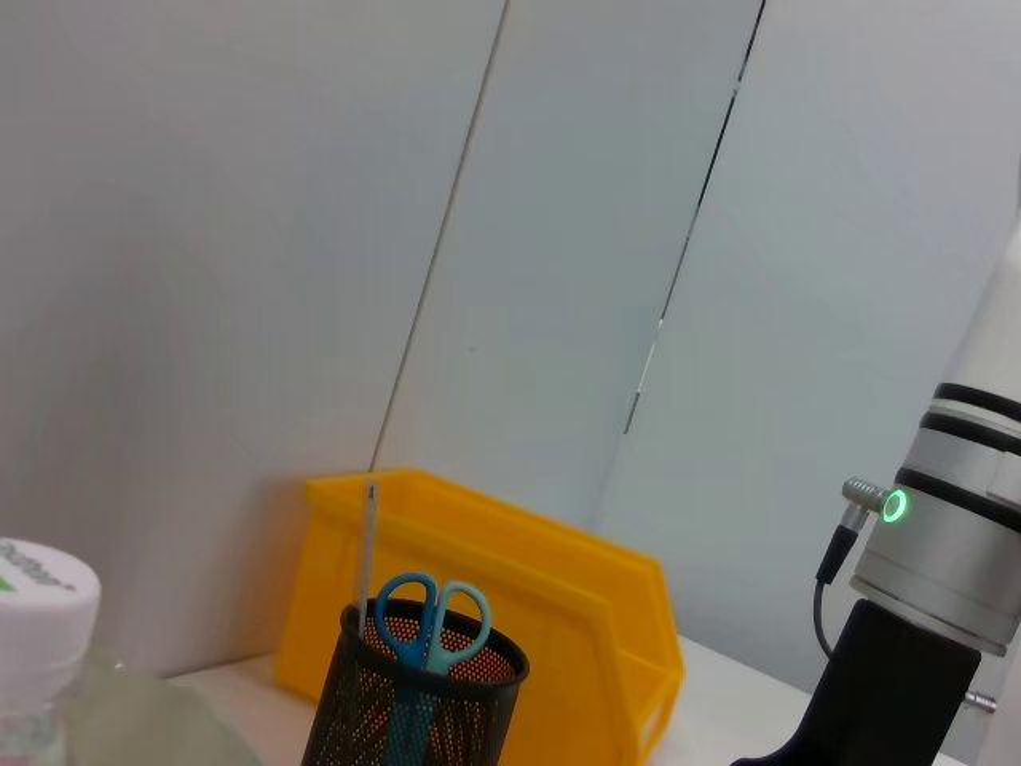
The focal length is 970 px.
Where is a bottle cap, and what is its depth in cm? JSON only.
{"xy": [37, 594], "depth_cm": 16.2}
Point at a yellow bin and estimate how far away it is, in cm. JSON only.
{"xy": [527, 600], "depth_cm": 49.5}
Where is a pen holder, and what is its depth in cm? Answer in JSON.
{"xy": [418, 702], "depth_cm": 37.2}
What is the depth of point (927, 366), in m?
0.881
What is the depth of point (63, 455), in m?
0.434
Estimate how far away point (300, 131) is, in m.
0.488
